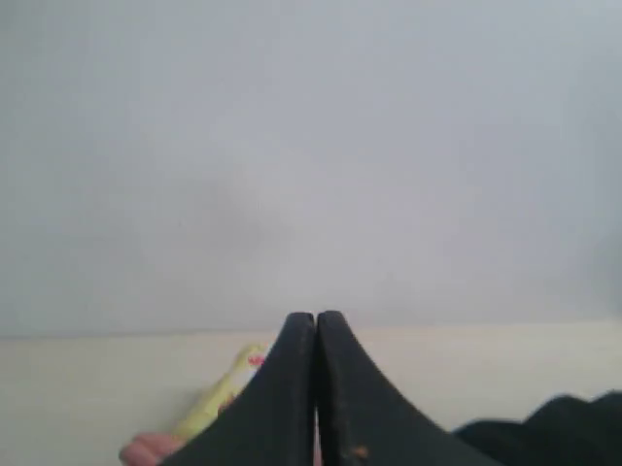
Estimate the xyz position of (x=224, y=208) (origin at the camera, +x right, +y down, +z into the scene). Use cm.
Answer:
(-11.8, -0.8, 66.6)

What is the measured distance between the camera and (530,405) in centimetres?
52.4

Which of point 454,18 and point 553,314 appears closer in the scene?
point 454,18

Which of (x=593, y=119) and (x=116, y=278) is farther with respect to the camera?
(x=116, y=278)

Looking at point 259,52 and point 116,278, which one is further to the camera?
point 116,278

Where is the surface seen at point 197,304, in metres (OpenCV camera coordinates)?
(-0.165, 0.133, 0.706)

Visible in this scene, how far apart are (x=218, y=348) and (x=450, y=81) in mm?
476

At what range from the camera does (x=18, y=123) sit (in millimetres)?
644

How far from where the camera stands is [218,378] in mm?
602

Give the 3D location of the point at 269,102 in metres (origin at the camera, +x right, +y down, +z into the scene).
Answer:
(-0.052, -0.146, 0.625)

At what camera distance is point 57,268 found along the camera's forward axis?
27.51 inches

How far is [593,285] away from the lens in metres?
0.678

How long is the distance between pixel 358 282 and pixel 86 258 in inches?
15.46

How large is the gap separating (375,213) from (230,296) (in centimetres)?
24.3

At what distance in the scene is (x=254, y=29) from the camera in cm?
60.1

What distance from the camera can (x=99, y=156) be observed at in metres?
0.653

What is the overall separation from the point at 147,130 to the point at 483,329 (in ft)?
1.789

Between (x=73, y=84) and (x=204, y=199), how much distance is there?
0.727 ft

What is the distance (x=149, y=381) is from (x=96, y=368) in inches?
3.39

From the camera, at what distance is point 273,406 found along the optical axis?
2.99 inches

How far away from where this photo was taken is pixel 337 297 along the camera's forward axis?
0.696 m
